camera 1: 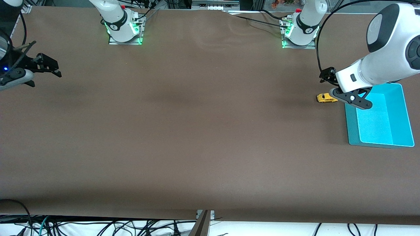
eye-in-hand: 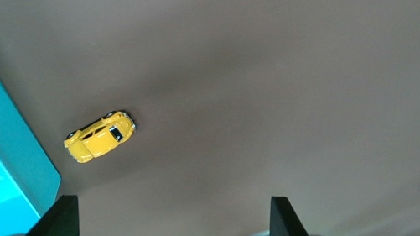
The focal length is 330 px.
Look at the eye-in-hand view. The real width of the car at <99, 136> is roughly 0.048 m.
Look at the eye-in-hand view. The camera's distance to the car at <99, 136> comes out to 0.442 m.
